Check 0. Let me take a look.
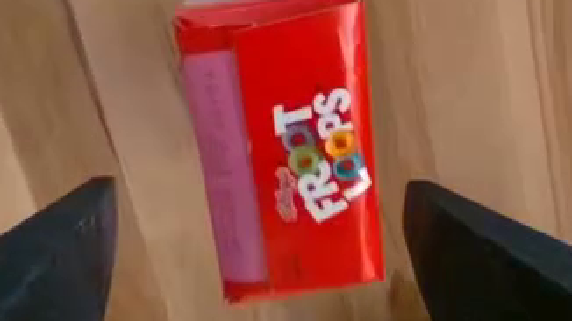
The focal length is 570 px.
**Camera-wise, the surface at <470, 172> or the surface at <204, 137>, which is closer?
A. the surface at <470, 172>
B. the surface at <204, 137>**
B

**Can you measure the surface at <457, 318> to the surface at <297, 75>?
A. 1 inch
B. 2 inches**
B

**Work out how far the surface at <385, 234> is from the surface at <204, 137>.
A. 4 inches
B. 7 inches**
B

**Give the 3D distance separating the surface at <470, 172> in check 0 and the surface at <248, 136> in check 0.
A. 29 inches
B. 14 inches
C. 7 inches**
C

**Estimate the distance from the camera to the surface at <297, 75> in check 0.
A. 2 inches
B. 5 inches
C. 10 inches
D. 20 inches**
B

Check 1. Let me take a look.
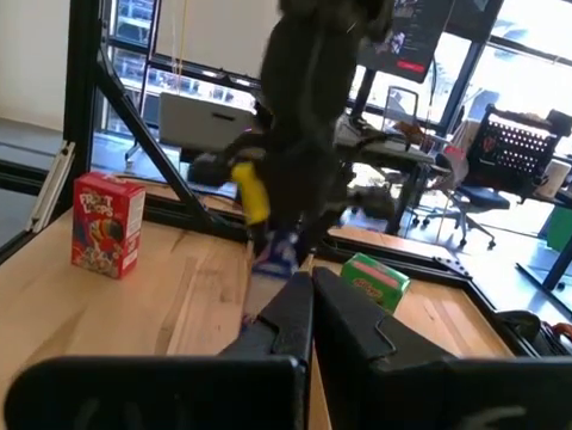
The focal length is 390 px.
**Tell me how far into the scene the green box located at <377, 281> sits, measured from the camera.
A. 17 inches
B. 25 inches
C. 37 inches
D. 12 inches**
A

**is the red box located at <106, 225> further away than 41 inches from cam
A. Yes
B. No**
B

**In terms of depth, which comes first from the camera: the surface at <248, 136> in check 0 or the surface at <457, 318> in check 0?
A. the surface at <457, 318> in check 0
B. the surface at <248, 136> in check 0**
A

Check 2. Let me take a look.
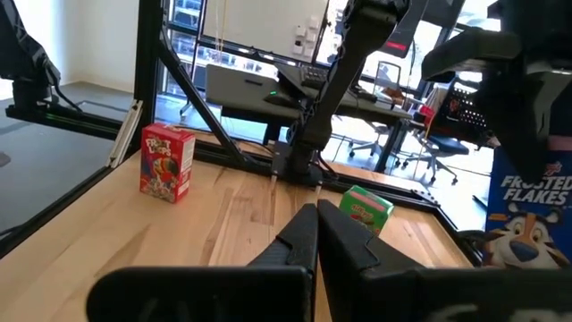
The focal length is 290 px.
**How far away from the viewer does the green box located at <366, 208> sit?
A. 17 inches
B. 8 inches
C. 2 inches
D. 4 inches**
A

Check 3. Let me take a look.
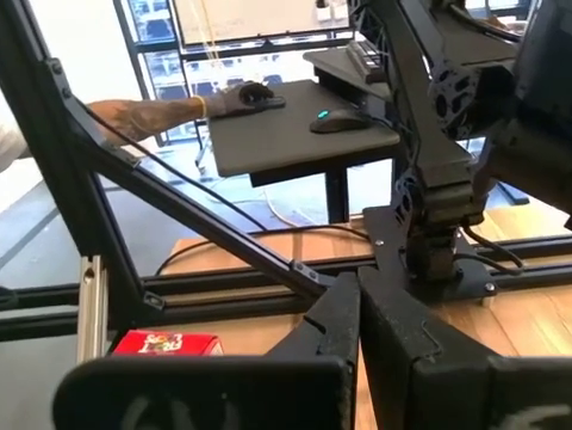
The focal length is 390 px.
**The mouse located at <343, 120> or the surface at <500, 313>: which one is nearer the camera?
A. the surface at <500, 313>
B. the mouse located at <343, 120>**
A

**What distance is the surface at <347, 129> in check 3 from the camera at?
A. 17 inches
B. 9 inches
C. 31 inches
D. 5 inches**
C

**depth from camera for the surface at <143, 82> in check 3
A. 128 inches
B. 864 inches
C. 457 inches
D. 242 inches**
A

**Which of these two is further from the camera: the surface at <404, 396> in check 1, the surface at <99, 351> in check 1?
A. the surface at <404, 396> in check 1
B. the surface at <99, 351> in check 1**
B

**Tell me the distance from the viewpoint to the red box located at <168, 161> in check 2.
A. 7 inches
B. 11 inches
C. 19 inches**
C

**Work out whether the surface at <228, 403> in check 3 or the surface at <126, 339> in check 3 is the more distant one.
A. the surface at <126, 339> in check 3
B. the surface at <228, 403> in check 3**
A

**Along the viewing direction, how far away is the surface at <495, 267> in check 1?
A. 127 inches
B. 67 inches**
A

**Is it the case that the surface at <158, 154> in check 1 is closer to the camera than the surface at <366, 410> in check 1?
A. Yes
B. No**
B

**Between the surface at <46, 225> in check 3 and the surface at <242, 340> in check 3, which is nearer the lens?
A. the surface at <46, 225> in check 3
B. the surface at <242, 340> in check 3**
B

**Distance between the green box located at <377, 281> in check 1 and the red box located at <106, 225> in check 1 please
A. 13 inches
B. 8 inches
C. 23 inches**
A

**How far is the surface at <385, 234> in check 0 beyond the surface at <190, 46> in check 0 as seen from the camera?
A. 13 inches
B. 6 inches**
B

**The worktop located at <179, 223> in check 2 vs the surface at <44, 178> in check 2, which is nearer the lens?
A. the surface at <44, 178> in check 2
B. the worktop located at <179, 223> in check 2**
B

